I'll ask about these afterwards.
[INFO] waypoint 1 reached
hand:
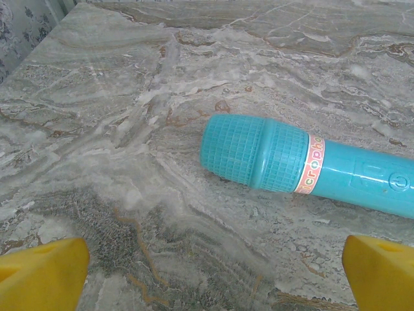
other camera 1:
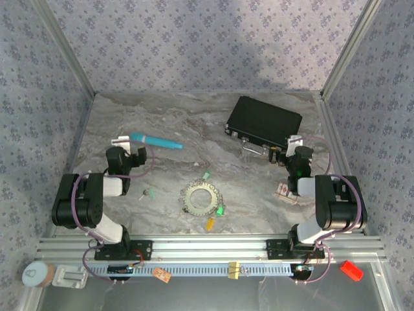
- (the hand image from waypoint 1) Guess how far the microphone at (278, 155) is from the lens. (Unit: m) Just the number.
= 0.141
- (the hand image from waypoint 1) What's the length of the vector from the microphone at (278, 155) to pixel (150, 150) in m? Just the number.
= 0.103
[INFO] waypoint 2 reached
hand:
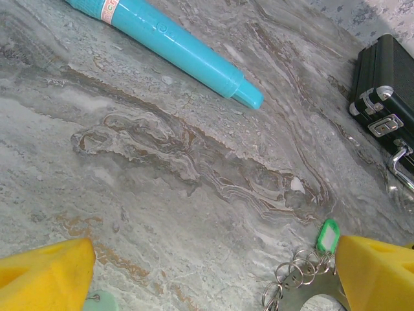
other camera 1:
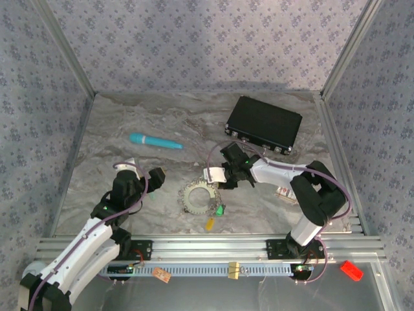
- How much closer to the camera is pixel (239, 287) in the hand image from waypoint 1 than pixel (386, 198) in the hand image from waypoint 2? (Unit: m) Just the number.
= 0.228
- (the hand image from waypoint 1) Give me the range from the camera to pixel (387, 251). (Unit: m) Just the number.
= 0.075
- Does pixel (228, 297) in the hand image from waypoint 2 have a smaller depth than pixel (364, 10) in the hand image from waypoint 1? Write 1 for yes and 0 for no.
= 1
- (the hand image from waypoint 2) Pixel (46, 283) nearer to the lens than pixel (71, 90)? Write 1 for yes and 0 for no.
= 1
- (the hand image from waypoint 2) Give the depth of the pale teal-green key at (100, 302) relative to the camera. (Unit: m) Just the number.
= 0.156
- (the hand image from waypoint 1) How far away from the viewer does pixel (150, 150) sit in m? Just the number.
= 0.199
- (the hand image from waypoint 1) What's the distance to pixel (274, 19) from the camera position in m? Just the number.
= 0.318
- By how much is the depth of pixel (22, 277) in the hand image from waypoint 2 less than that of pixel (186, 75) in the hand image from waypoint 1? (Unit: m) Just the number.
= 0.189
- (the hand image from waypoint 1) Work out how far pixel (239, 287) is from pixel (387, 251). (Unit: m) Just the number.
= 0.084
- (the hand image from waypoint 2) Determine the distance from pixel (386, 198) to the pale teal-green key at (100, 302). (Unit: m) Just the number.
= 0.388
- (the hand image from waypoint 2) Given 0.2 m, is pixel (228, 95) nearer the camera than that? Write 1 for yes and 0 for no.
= 0
